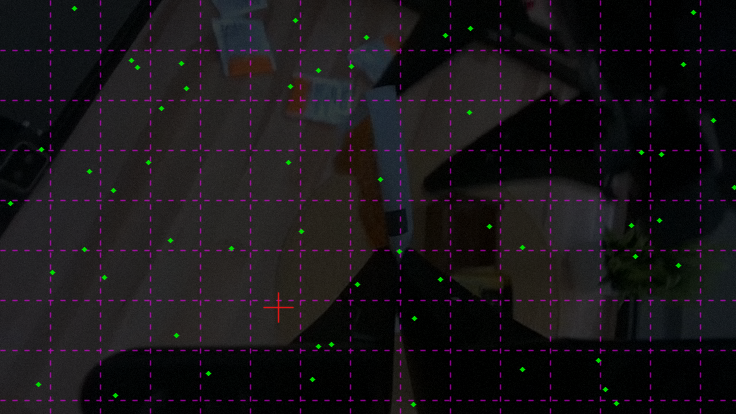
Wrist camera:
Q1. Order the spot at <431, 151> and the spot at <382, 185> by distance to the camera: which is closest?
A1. The spot at <382, 185>.

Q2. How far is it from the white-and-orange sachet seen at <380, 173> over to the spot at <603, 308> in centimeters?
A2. About 55.0 cm.

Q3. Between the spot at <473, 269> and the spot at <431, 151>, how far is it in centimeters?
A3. About 17.7 cm.

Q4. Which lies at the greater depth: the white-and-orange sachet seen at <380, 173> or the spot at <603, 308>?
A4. The spot at <603, 308>.

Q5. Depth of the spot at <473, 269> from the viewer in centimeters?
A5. About 41.4 cm.

